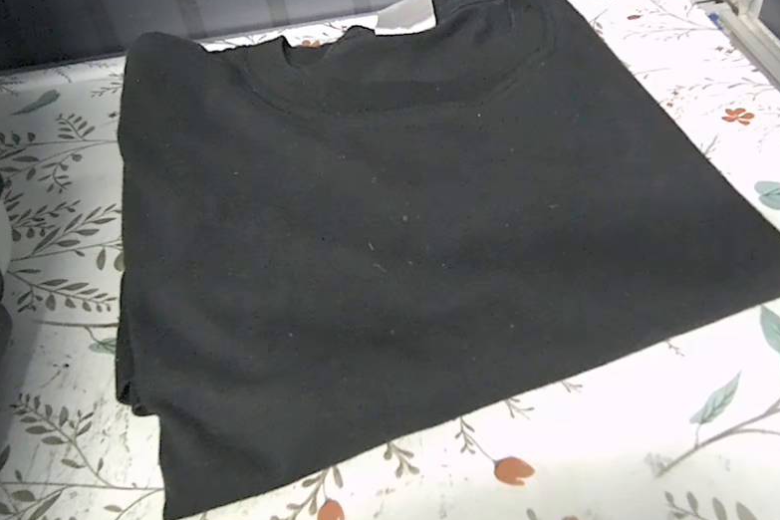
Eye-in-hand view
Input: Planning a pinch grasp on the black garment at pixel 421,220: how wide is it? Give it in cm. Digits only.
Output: 23.8
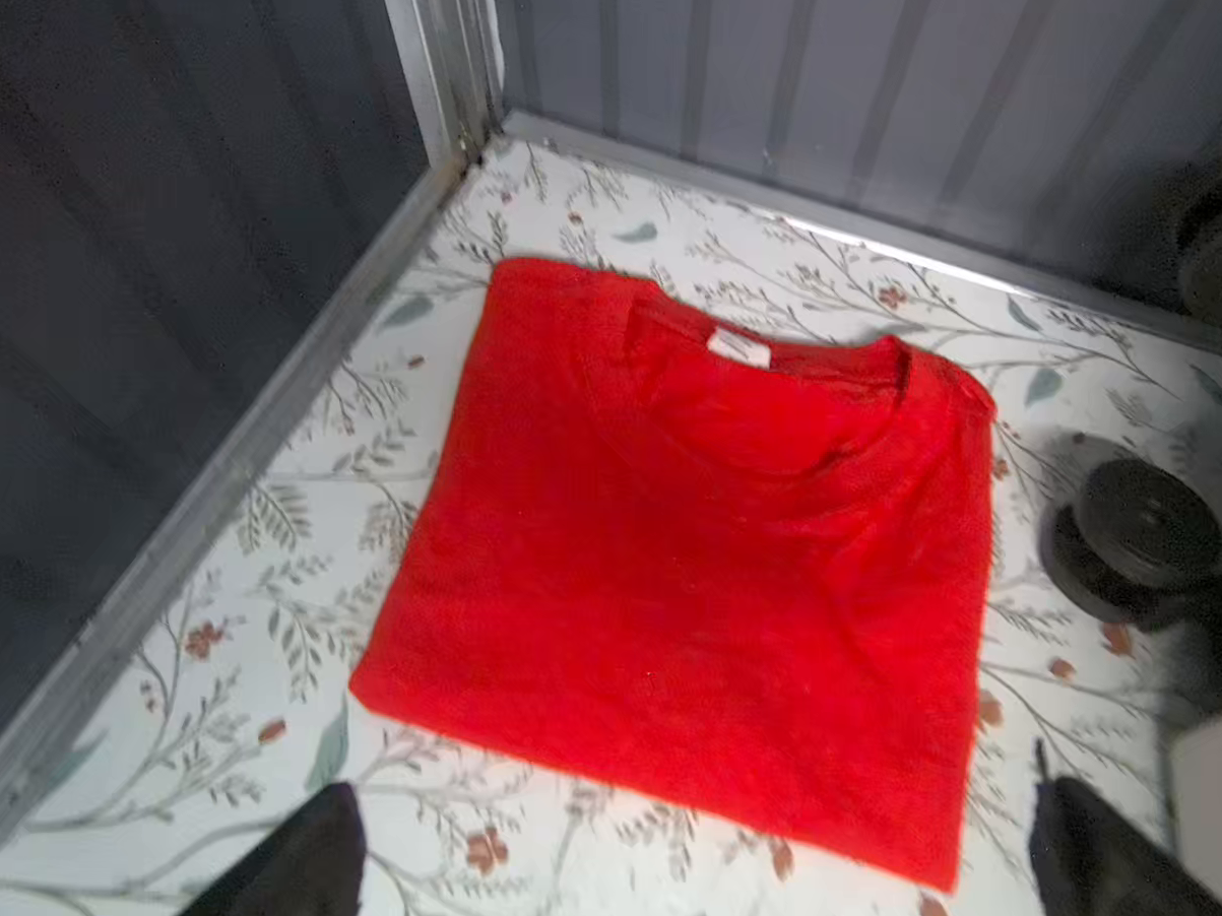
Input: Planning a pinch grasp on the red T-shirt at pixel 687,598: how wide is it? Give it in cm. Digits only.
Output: 23.8
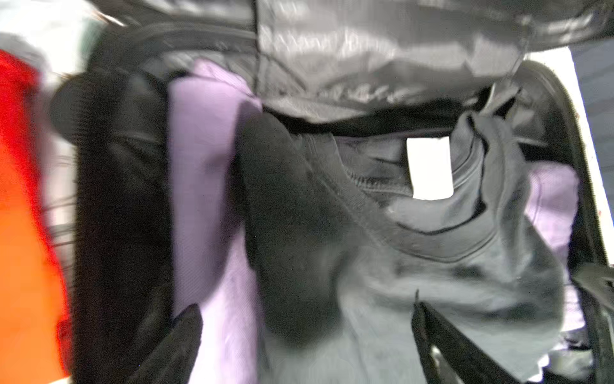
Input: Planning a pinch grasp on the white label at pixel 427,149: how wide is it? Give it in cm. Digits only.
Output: 3.3
